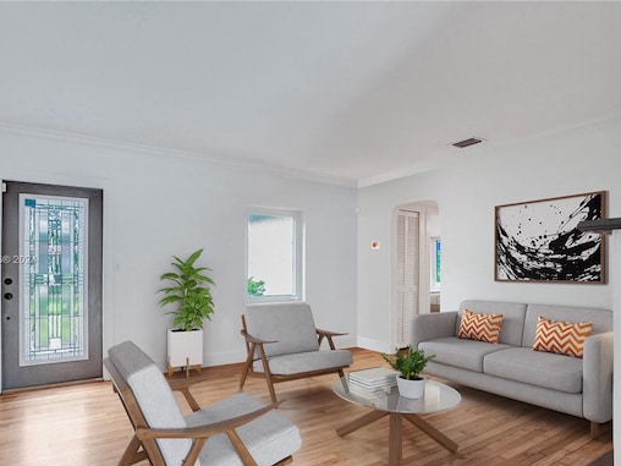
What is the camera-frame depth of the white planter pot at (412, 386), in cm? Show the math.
Opposite edges: (397, 387), (425, 387)
Actual size across the line of sight ≈ 20.1 cm
Apparent size = 425 − 397 = 28 px
Focal length ≈ 400 px
Depth = focal length × actual size / apparent size = 400 × 20.1 / 28 = 287.1 cm
